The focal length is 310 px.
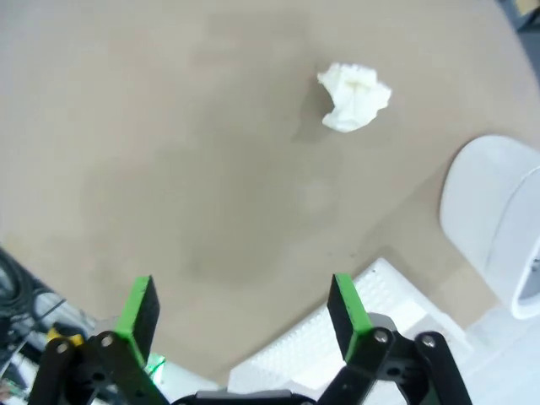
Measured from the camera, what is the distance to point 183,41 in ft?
0.684

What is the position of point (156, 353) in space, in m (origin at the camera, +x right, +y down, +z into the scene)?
(-0.157, 0.201, 0.372)

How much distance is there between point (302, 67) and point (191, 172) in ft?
0.420

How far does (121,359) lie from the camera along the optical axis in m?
0.080

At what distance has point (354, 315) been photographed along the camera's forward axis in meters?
0.106

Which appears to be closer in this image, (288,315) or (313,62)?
(313,62)

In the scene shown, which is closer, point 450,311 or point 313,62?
point 313,62

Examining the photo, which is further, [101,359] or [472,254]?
[472,254]

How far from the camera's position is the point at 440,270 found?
0.334 m

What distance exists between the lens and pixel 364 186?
275 millimetres

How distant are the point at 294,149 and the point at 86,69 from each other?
7.67 inches

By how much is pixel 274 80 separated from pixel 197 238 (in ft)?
0.529

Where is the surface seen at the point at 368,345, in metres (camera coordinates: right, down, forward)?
(0.032, 0.044, 0.090)

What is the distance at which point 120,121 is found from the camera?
0.765ft

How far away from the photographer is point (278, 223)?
287 mm

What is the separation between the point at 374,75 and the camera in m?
0.203

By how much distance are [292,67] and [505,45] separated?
0.755 ft

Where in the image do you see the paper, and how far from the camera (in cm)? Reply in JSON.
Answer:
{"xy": [354, 96], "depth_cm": 20.5}
